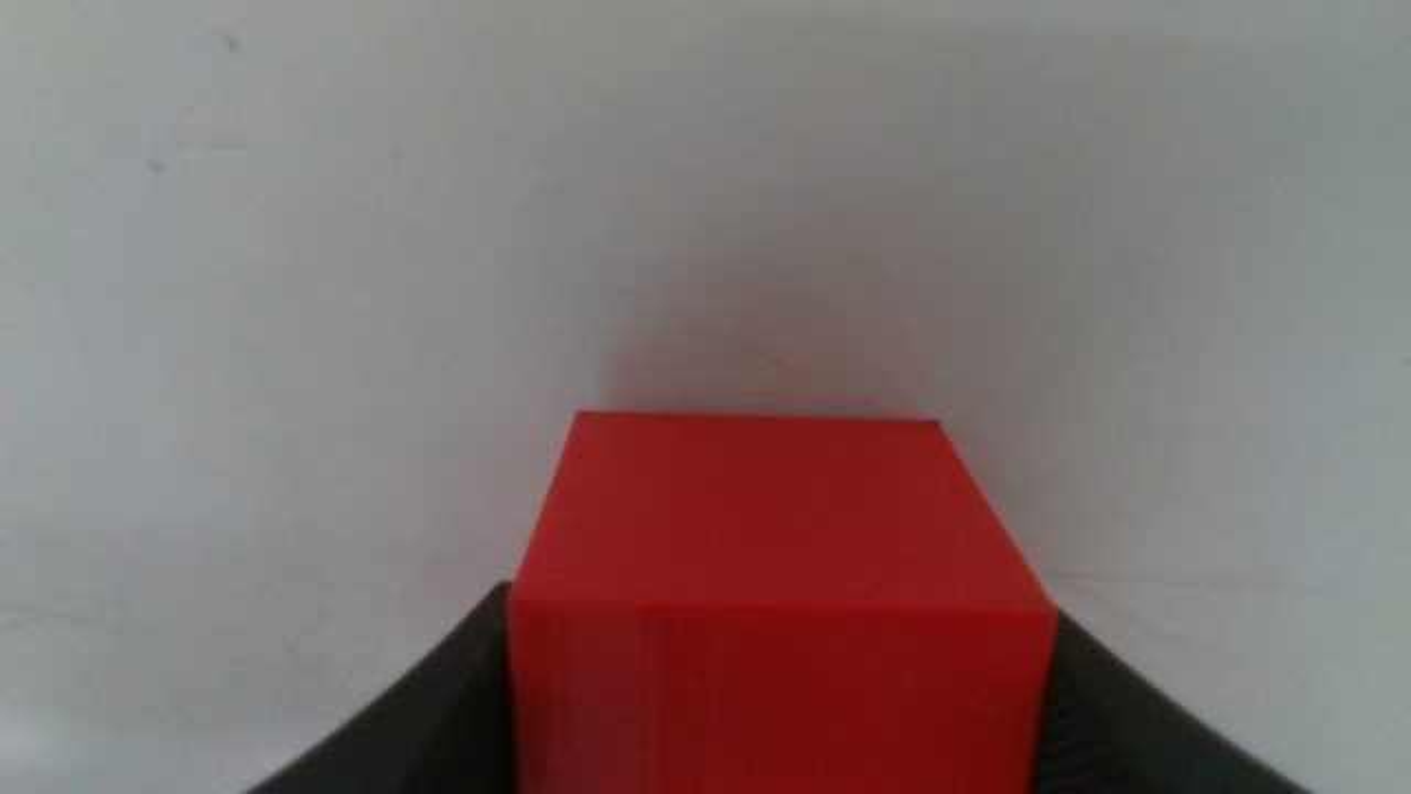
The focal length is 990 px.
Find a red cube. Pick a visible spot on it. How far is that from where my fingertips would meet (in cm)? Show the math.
Where the fingertips would meet: at (752, 671), depth ~ 11.9 cm
Red cube: at (785, 616), depth ~ 8.7 cm
Forward = object depth - fingertip depth = 8.7 - 11.9 = -3.2 cm
Right of the fingertips ~ 0.1 cm
Down from the fingertips ~ -1.3 cm
Total distance = sqrt(forward**2 + right**2 + down**2) = sqrt((-3.2)**2 + 0.1**2 + (-1.3)**2) = 3.5 cm
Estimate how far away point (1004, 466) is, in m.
0.14
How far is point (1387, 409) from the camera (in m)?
0.14
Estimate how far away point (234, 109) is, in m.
0.13
